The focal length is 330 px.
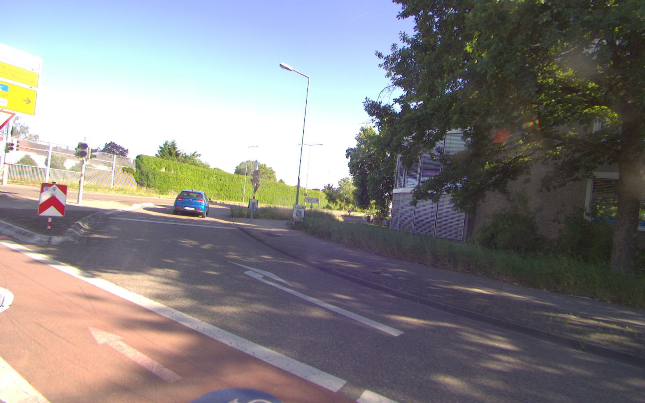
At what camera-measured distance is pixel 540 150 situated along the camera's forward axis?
888cm

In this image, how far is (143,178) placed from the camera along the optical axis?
2042 inches

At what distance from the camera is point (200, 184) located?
2404 inches

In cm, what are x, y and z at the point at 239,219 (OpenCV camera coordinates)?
(-537, 57, 2104)

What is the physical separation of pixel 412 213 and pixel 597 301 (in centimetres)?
1238

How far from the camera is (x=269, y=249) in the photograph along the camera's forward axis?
35.7 feet

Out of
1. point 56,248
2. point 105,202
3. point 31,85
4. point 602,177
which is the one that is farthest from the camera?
point 105,202

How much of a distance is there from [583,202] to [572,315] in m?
12.1

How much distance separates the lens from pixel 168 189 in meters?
54.5

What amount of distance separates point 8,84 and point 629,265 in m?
20.9

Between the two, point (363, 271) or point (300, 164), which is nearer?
point (363, 271)

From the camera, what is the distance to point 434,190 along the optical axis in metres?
10.9

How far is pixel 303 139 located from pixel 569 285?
13835mm

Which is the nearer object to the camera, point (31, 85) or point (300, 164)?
point (31, 85)

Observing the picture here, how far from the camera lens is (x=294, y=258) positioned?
9708mm

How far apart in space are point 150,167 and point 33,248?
51.1 m

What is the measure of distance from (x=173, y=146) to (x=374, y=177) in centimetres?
5013

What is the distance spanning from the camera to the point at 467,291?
7371 millimetres

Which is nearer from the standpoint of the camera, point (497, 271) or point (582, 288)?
point (582, 288)

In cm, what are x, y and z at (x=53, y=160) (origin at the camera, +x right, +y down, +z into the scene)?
(-4025, -723, 4938)

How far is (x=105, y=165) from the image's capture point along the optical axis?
156 feet

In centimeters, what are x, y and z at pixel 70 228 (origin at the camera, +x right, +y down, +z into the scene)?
(-650, 44, 849)

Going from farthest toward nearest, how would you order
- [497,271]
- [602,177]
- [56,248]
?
[602,177] → [497,271] → [56,248]
